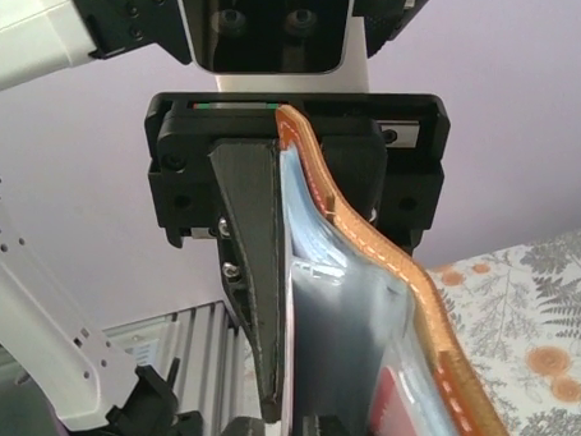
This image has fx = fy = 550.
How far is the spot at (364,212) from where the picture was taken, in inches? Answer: 6
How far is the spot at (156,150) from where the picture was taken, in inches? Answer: 7
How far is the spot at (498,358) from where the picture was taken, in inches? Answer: 22
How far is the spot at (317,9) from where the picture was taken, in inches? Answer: 6
